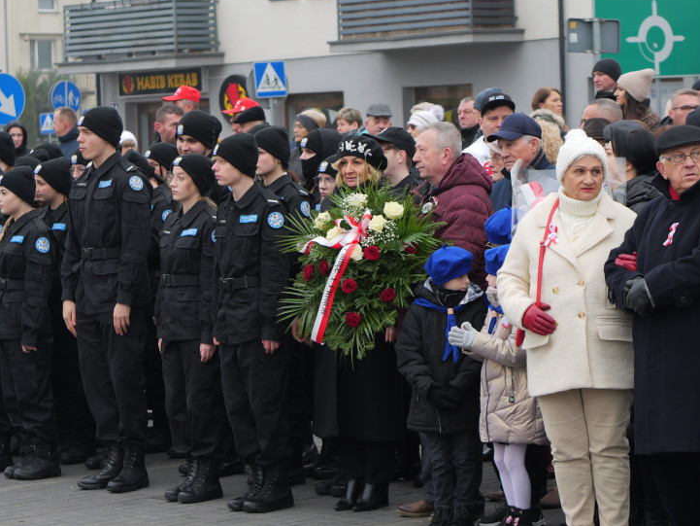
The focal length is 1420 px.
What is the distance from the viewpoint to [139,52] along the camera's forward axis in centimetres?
3004

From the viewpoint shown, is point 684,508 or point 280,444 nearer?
point 684,508

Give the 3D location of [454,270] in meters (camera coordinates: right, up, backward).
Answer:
(0.58, -0.04, -7.95)

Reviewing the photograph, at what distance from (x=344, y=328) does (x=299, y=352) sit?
3.21 ft

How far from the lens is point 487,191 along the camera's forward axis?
8.69 meters

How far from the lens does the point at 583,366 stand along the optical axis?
6983 mm

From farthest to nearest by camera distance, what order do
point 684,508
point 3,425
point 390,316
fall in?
point 3,425, point 390,316, point 684,508

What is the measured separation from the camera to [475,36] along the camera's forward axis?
2420cm

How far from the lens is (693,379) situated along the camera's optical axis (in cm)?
665

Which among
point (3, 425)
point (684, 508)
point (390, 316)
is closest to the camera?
point (684, 508)

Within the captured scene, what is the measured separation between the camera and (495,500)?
8.90 meters

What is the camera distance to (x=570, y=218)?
23.7 ft

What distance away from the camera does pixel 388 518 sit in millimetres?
8605

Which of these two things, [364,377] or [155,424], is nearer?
[364,377]

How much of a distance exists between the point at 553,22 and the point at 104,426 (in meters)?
15.8

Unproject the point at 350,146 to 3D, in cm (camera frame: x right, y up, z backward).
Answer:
(1, 74, -897)

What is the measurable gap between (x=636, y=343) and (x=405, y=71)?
1973cm

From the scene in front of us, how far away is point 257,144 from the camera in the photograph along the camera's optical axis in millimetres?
9458

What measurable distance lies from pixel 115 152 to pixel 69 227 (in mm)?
623

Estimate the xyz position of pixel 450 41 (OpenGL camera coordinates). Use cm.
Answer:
(173, 382, -2450)

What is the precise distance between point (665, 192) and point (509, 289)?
0.91m

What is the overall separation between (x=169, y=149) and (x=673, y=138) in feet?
17.6
